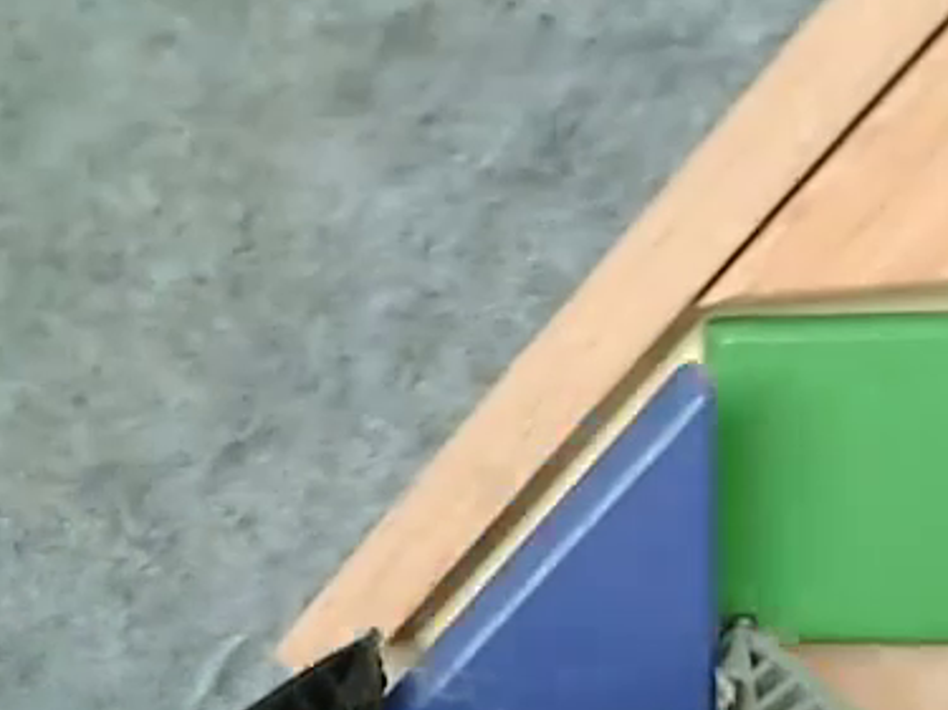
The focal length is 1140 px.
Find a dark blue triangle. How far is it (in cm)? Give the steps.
Position in the image: (562, 696)
Edges: (434, 645), (714, 648)
Size in pixels = sqrt((714 - 434)^2 + (648 - 645)^2) = 280 px
Real size: about 3.0 cm
Depth = focal length * real size / size in pixels = 1140 * 3.0 / 280 = 12.2 cm
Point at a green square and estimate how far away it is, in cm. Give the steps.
Position in the image: (883, 440)
Edges: (883, 317), (883, 640)
Size in pixels = 640 - 317 = 323 px
Real size: about 3.5 cm
Depth = focal length * real size / size in pixels = 1140 * 3.5 / 323 = 12.4 cm
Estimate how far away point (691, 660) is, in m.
0.12
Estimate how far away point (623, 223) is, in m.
0.13
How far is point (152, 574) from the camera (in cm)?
14.7
